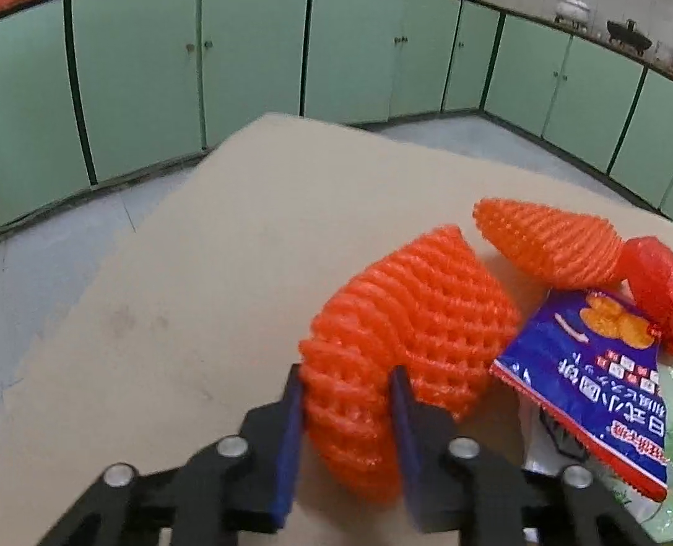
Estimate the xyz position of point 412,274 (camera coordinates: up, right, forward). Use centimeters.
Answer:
(0.0, 2.8, 14.0)

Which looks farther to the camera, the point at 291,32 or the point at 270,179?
the point at 291,32

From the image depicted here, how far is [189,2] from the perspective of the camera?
3.100 ft

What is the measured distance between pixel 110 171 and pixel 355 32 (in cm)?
112.5

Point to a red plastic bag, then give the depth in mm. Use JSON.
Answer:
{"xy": [664, 295], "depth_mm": 149}

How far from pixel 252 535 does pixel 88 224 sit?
4.188 feet

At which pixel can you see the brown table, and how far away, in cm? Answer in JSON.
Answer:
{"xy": [224, 264], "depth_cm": 21.0}

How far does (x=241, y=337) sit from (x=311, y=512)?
86mm

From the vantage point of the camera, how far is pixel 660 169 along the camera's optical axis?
140.7 cm

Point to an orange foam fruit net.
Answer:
(410, 326)

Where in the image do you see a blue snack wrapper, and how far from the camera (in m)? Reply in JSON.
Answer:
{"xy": [589, 369], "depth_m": 0.130}

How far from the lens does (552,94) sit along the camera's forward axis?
5.872 feet

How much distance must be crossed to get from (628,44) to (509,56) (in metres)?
0.796

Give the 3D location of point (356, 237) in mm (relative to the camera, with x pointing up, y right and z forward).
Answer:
(23, 13, 239)

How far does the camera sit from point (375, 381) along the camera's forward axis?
0.108 meters

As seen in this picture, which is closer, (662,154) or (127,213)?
(127,213)

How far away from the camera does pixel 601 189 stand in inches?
65.27

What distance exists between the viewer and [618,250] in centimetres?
18.1

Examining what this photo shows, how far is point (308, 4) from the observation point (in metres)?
1.190

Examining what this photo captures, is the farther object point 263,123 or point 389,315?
point 263,123

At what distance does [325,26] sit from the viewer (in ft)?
4.240
